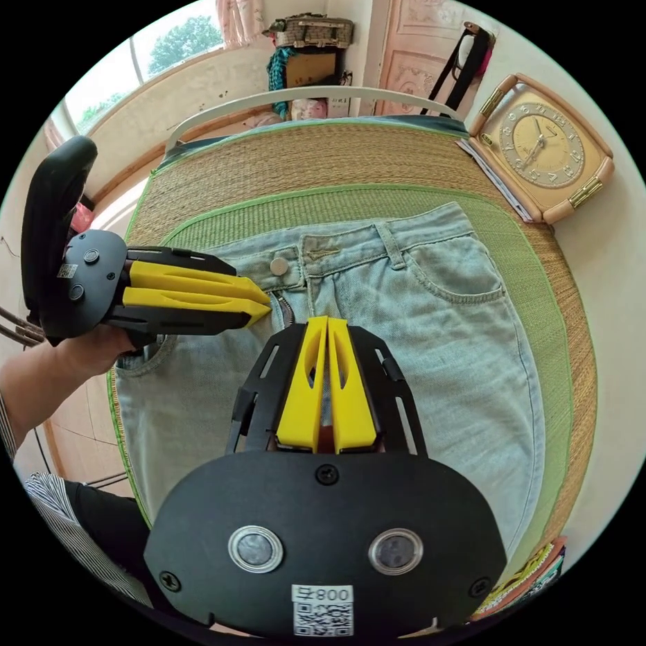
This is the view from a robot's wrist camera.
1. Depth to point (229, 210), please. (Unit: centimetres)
18.4cm
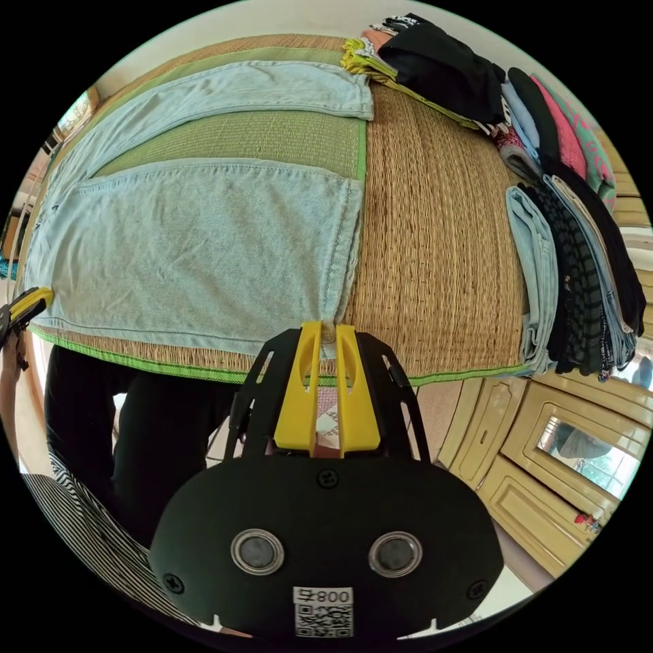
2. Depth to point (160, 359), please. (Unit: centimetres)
15.1cm
